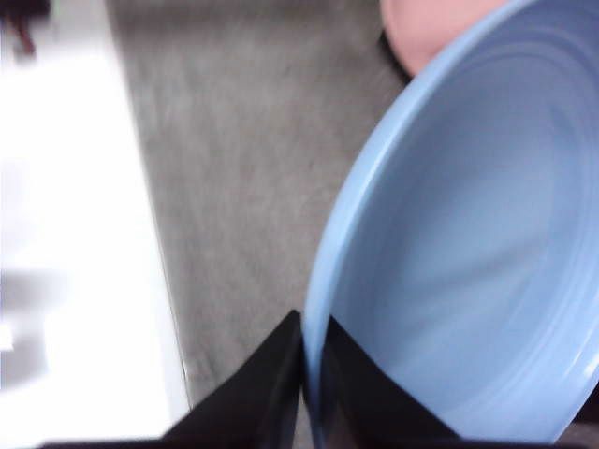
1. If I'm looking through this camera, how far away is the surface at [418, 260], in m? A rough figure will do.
0.17
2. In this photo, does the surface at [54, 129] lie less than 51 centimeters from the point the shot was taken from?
yes
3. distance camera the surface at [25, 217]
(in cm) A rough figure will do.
34
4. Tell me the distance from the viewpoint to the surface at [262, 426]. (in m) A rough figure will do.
0.07
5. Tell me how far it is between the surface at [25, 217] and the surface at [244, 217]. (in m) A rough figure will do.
0.17
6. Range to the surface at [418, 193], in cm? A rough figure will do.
16
